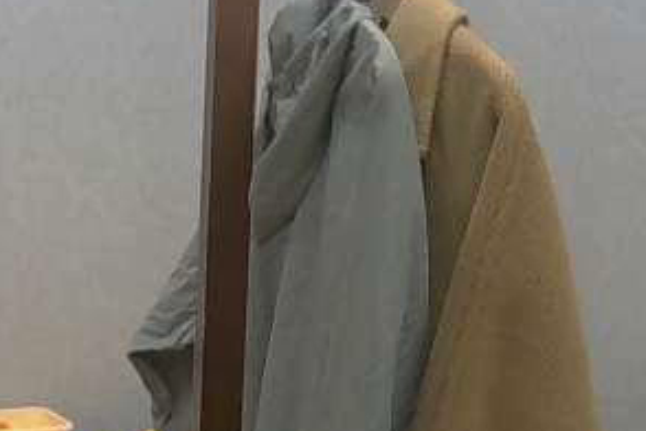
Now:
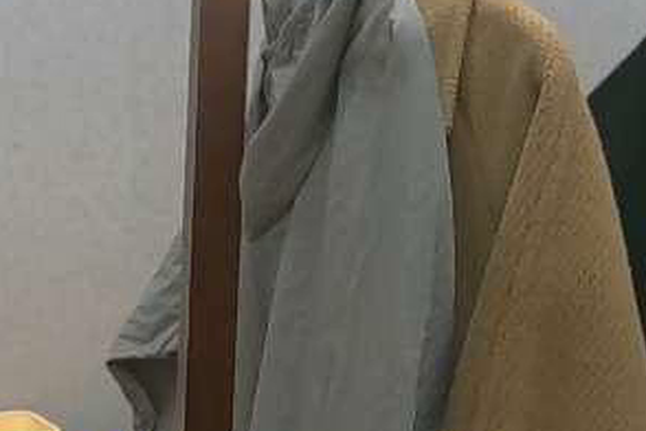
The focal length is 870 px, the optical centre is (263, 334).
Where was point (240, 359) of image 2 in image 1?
[249, 349]
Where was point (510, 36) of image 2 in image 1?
[476, 76]
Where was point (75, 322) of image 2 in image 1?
[87, 322]
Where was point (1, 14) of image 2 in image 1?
[17, 29]
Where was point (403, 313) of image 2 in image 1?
[383, 306]
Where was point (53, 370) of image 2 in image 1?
[66, 369]
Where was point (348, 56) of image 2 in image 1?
[341, 90]
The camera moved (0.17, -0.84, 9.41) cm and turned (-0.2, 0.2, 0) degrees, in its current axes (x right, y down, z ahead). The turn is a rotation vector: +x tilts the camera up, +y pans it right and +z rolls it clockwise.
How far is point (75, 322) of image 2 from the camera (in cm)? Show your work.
Same point in image 1: (87, 322)
Lens distortion: small
Without the rotation = (87, 322) rotated by (0.2, -0.2, 0) degrees = (84, 319)
Parallax in x = 84 - 75 = 9 px, too small to triangulate
Depth by eye ≈ 221.7 cm
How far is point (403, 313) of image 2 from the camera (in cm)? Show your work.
Same point in image 1: (383, 306)
Lens distortion: small
Without the rotation = (383, 306) rotated by (0.2, -0.2, 0) degrees = (380, 303)
Parallax in x = 380 - 403 = -23 px
Pixels from centre = 380 - 263 = 117 px
Depth = (focal length · move right - pixels from centre · move ahead) / parallax = (870 · 0.17 - 117 · 9.41) / (-23) = (147.9 - 1100.97) / (-23) = -953.07 / (-23) = 41.4 cm
